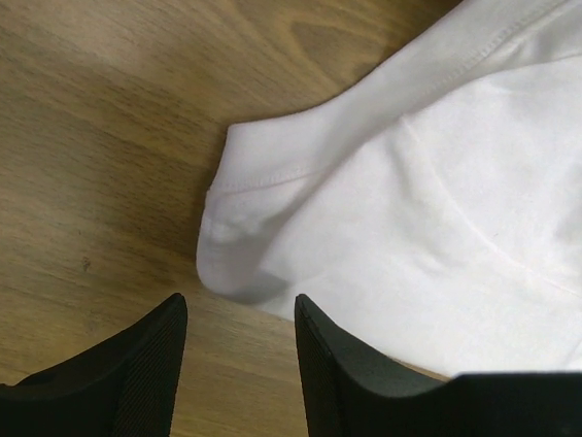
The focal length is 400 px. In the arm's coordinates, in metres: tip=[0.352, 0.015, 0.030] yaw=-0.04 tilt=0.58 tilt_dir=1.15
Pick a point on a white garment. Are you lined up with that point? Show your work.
White garment: pixel (413, 203)
Where the gripper would land: (233, 293)
Gap right in the image: about 0.069 m
Gap up in the image: about 0.034 m
Image right, in the arm's axes = (cos(yaw), sin(yaw)) = (cos(-0.04), sin(-0.04)) = (0.999, -0.040)
Image up, in the arm's axes = (-sin(yaw), cos(yaw)) = (0.040, 0.999)
Move = gap right * image right + gap up * image up = 0.069 * (0.999, -0.040) + 0.034 * (0.040, 0.999) = (0.070, 0.031) m
Goal = tip + move = (0.352, 0.015) + (0.070, 0.031) = (0.422, 0.046) m
Distance to move = sqrt(0.070^2 + 0.031^2) = 0.077 m
Lined up (within 0.02 m)? 0.077 >= 0.02, so no
